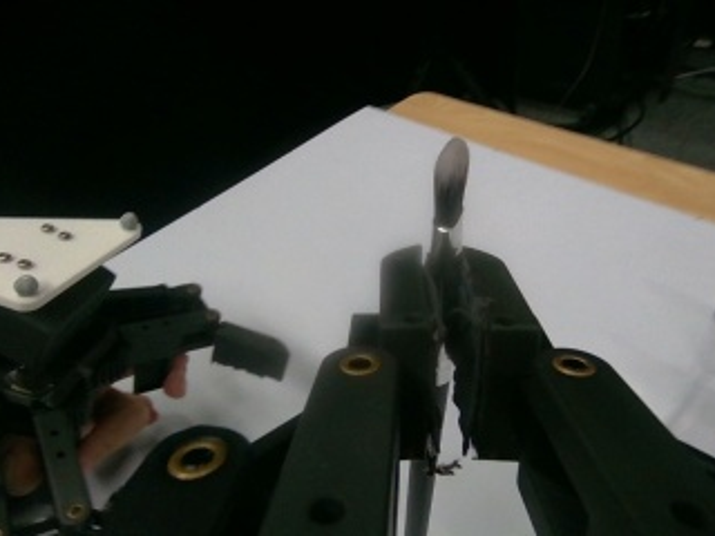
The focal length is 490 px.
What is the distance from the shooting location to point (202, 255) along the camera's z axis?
1.523 feet

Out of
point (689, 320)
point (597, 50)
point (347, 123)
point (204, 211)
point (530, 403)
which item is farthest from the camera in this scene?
point (597, 50)

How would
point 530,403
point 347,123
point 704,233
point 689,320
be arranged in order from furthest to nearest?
point 347,123 > point 704,233 > point 689,320 > point 530,403

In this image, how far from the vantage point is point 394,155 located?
52.3 cm

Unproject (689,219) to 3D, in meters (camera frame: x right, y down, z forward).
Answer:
(0.269, -0.039, 0.375)

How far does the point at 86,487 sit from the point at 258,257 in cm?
27.5

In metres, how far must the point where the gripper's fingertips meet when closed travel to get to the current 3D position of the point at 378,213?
0.351

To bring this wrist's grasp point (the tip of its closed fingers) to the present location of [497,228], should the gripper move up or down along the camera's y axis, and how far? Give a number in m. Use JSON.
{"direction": "up", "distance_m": 0.040}

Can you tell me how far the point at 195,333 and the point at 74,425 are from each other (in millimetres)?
67

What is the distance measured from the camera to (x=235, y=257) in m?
0.453

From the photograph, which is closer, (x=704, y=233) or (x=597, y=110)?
(x=704, y=233)

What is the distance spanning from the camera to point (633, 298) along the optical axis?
0.332m

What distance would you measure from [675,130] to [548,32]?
545 millimetres

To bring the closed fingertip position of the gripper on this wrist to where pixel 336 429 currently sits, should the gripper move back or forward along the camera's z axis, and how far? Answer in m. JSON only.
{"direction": "back", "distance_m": 0.053}

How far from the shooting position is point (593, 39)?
133.3 cm

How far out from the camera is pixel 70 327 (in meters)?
0.212

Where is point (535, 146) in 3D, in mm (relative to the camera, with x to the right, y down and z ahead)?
(196, -134, 522)

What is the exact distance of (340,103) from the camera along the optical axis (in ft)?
4.276

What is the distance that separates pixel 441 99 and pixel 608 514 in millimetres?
649

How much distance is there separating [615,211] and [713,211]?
0.093 metres

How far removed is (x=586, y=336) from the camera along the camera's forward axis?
319 mm

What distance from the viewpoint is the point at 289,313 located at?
0.390 m

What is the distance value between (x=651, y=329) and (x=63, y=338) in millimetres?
336

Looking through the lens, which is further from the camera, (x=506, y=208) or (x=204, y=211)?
(x=204, y=211)

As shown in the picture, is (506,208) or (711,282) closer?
(711,282)

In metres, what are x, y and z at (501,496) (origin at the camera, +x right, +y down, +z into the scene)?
(0.079, 0.125, 0.260)

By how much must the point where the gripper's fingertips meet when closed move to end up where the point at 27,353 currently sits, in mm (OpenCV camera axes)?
(-147, 28, 89)
